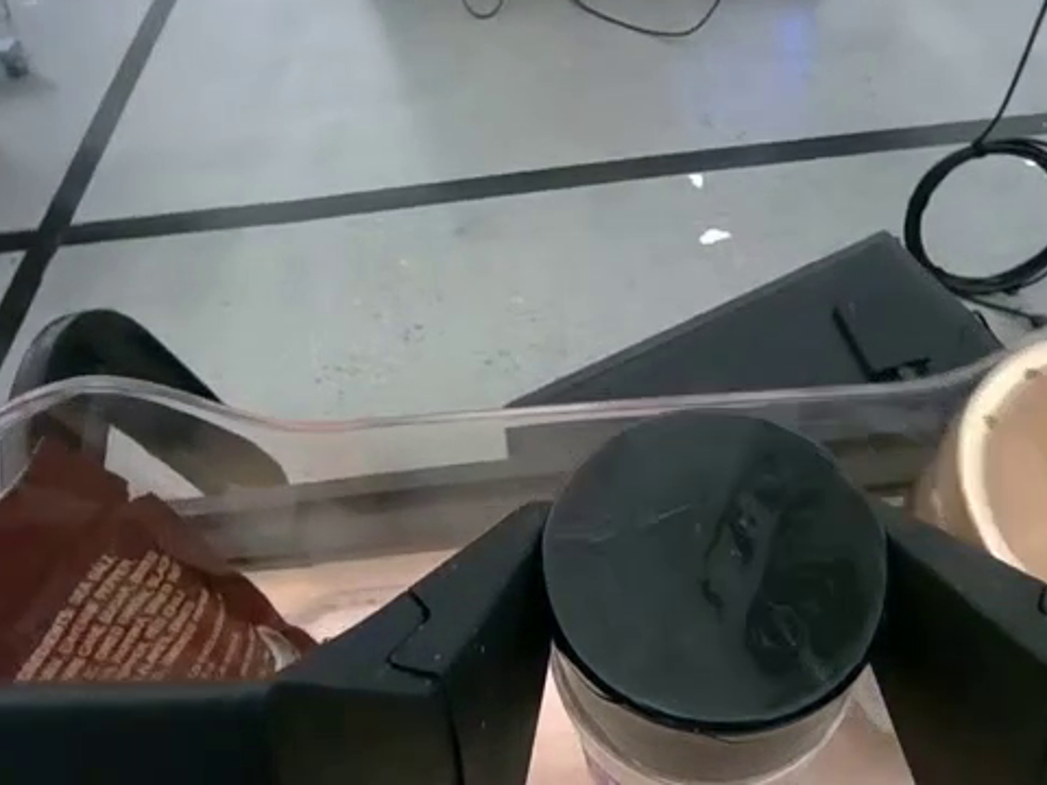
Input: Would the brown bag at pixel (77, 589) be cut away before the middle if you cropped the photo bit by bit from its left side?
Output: Yes
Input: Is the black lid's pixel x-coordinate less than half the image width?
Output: No
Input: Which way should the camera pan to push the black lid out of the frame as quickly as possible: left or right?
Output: Left
